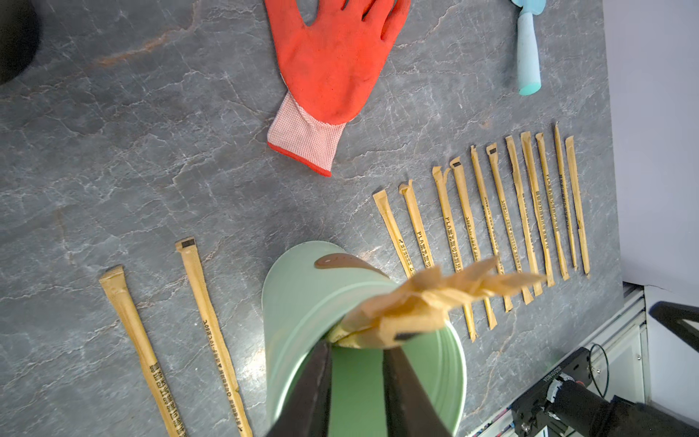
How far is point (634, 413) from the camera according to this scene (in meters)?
0.330

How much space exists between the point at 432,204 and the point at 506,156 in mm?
144

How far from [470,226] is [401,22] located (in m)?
0.243

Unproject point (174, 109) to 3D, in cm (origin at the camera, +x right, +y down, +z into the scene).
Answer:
(-15.1, -8.4, 20.8)

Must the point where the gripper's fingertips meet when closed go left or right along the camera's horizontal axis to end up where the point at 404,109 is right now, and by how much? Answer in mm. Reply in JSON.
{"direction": "right", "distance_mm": 61}

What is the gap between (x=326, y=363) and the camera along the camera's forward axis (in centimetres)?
8.0

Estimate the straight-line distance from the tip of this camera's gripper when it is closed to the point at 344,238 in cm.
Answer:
17.8

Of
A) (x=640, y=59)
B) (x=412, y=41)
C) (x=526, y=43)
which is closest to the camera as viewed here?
(x=412, y=41)

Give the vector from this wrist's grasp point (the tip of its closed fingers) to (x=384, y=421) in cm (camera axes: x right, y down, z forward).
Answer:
(1.8, 5.7, 4.1)

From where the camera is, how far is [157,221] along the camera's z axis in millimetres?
208

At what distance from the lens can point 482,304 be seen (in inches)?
13.88

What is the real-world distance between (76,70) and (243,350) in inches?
9.98

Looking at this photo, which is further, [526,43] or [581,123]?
[581,123]

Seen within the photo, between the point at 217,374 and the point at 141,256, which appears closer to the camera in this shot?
the point at 141,256

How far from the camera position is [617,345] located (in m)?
0.497

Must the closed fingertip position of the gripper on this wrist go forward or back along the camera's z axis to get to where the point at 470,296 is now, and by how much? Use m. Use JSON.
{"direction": "back", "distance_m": 0.036}

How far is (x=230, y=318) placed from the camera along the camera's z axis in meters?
0.233

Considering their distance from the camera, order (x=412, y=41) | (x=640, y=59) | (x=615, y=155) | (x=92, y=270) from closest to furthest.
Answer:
(x=92, y=270), (x=412, y=41), (x=640, y=59), (x=615, y=155)

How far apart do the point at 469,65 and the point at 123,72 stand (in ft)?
1.191

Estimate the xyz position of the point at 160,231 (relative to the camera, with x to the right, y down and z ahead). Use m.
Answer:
(-0.164, 0.013, 0.209)

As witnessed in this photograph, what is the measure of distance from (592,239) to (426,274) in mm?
563

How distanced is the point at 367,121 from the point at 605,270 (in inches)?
21.17

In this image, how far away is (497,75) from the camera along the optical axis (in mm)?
337

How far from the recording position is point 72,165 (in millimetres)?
187

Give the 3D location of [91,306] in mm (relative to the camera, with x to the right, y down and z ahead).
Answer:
(-208, 68, 196)

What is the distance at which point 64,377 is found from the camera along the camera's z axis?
7.56 inches

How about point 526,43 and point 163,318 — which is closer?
point 163,318
